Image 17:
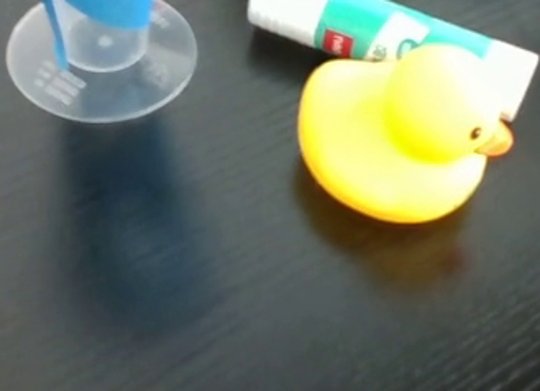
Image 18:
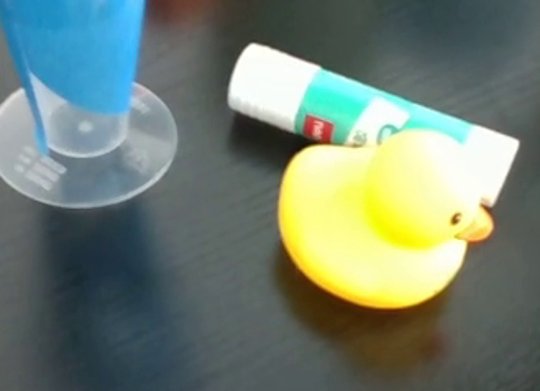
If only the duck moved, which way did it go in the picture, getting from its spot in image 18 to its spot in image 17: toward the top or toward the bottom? toward the top
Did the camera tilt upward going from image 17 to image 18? yes
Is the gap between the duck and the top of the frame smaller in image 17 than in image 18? yes
